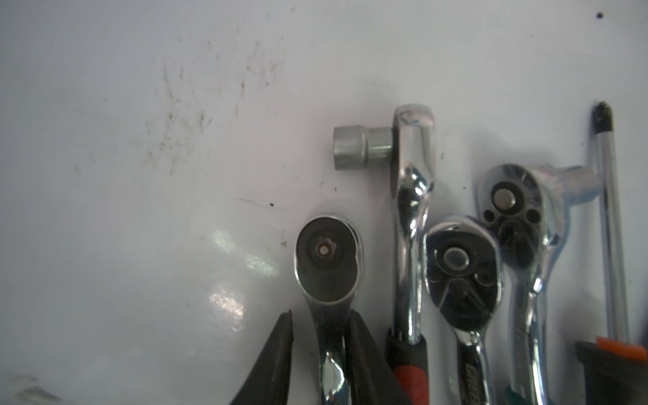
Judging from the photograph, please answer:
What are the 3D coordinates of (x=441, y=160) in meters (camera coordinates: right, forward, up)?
(0.056, 0.105, 0.016)

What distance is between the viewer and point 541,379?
89 mm

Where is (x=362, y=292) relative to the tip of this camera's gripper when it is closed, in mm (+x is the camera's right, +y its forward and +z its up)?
(19, 7, 11)

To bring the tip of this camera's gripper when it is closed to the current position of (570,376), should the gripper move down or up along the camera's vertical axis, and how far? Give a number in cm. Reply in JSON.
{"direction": "down", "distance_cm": 2.7}

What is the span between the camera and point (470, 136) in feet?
0.35

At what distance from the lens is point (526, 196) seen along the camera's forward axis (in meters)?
0.09

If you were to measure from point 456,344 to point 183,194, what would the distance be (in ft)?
0.42

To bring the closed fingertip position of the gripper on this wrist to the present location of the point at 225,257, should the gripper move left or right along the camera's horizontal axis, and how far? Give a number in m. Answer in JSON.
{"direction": "left", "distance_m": 0.041}

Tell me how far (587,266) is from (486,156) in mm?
70

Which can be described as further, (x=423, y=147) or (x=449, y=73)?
(x=449, y=73)

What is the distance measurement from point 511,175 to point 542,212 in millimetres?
16

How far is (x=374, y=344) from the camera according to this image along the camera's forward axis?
0.246 feet

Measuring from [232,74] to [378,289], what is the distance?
0.362 feet

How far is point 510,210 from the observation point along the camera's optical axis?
3.64 inches

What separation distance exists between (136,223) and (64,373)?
0.206 ft

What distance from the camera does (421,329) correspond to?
0.339 ft

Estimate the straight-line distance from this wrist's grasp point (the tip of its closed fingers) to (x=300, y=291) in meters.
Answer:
0.02

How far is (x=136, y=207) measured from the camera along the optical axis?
96 millimetres

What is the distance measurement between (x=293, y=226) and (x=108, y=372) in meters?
0.09

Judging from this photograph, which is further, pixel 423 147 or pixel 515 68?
pixel 515 68

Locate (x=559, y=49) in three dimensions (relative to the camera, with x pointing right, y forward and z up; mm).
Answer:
(116, 110, 67)

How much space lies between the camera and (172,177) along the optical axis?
0.10 m

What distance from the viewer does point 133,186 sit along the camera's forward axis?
9.6cm

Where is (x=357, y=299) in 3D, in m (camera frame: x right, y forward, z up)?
(0.016, 0.101, -0.043)
